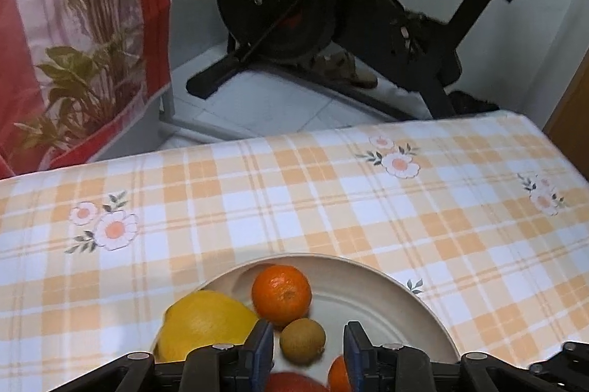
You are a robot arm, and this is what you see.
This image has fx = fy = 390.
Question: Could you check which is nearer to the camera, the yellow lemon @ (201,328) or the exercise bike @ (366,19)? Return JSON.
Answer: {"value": "yellow lemon"}

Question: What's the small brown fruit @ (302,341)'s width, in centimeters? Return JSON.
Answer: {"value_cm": 2.9}

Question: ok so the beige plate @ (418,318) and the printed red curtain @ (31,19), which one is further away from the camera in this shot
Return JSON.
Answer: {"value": "printed red curtain"}

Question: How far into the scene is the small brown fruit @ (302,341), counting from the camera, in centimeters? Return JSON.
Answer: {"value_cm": 22.5}

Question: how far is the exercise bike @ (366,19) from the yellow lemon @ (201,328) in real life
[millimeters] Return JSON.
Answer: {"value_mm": 1078}

